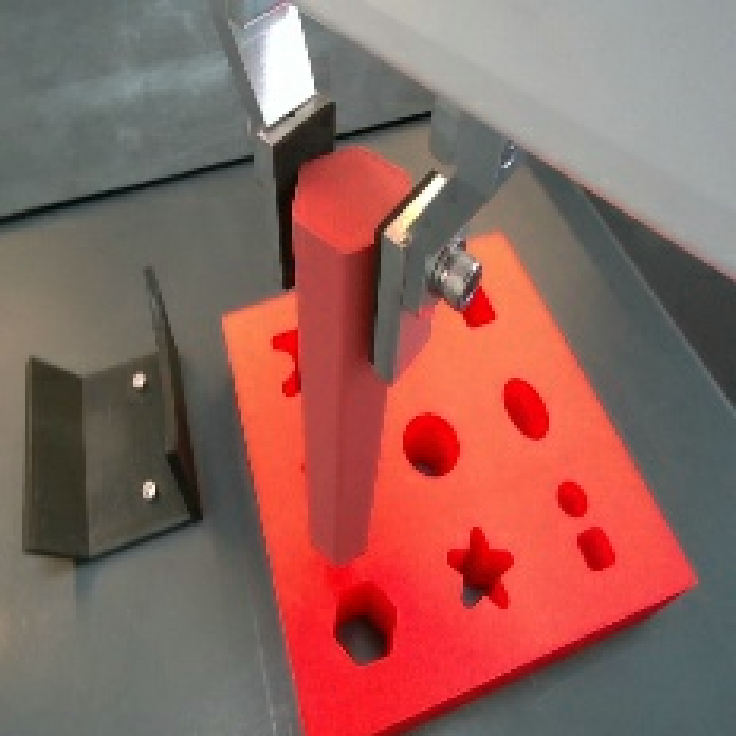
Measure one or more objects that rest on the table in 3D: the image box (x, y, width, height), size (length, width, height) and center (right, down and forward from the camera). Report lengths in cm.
black metal bracket: [22, 270, 181, 292], [11.4, 10.7, 6.7], [-17.8, 3.5, 32.4] cm

